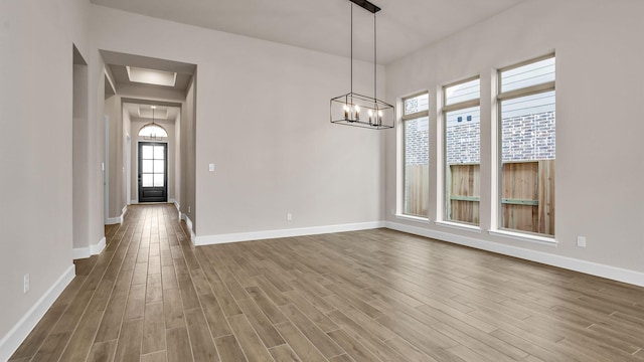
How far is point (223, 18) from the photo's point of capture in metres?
4.66

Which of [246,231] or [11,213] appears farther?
[246,231]

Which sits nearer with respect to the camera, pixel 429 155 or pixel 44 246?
pixel 44 246

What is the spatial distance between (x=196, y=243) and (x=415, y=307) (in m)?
3.52

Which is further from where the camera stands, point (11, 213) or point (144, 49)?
point (144, 49)

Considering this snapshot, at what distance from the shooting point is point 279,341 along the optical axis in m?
2.08

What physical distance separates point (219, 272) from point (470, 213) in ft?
12.8

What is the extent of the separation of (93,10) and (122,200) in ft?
17.3

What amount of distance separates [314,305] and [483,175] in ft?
11.2

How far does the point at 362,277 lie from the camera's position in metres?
3.43

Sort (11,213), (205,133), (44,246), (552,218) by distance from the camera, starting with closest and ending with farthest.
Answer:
(11,213) → (44,246) → (552,218) → (205,133)

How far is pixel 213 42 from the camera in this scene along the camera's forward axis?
5.06m

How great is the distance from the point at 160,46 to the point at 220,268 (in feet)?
11.0

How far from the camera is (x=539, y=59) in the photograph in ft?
13.7

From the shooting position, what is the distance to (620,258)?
133 inches

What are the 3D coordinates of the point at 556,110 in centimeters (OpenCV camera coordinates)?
(287, -87, 392)

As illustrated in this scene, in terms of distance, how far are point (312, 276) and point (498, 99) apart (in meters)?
3.66

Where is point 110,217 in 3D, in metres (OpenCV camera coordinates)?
(-4.61, 0.80, 7.00)

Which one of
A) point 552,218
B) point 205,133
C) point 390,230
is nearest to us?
point 552,218

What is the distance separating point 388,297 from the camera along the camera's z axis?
2863 millimetres

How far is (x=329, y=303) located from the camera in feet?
8.92

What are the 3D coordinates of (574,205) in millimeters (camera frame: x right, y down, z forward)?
(2950, 289, 3760)

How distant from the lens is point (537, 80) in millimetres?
4199
